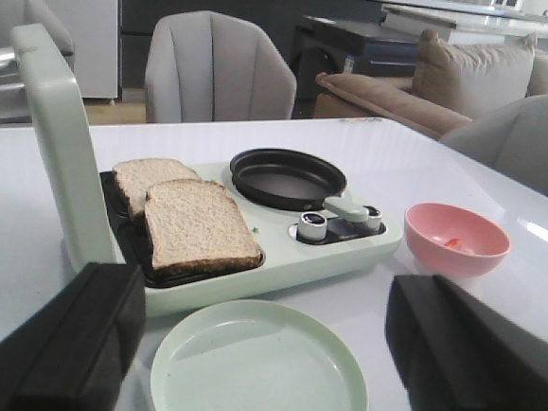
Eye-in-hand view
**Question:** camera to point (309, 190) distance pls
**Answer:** Looks like 65 centimetres.

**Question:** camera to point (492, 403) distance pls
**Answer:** Looks like 7 centimetres.

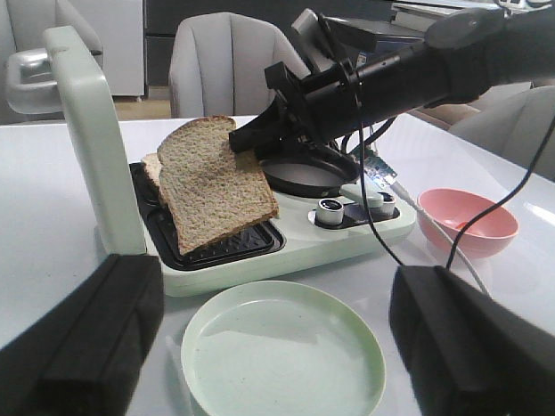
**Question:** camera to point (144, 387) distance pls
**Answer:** Looks like 37 centimetres.

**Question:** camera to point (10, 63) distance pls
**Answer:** Looks like 38 centimetres.

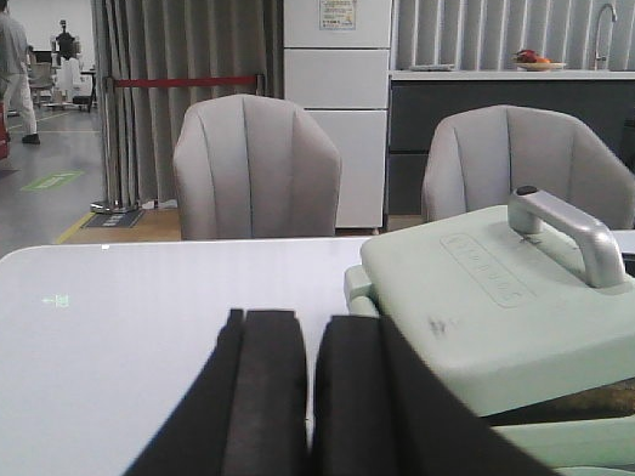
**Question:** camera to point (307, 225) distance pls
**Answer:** Looks like 179 centimetres.

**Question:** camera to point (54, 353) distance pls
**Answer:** Looks like 58 centimetres.

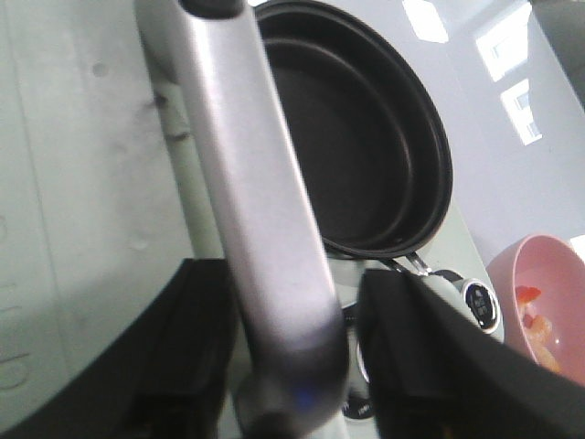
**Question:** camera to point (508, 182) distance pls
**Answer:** Looks like 47 centimetres.

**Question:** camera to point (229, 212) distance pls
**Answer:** Looks like 9 centimetres.

